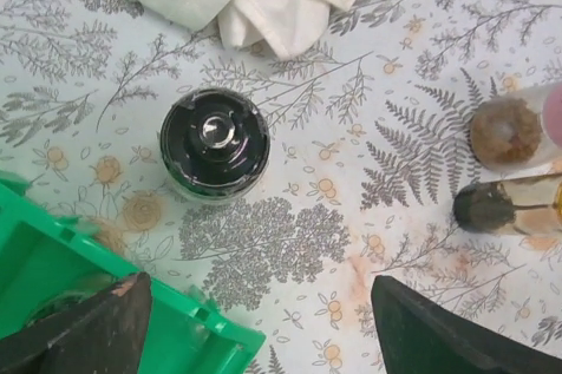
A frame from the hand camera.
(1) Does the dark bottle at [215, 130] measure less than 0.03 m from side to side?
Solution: no
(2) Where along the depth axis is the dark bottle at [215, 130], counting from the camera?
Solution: 22.9 cm
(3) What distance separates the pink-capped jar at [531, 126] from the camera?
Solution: 31.9 cm
